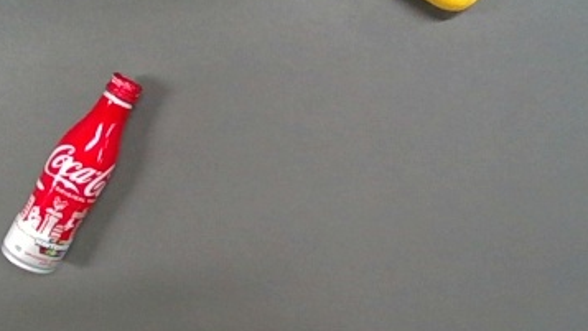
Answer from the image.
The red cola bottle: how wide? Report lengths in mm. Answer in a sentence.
I'd put it at 54 mm.
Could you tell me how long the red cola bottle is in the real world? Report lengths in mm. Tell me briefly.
Around 192 mm, longest side.
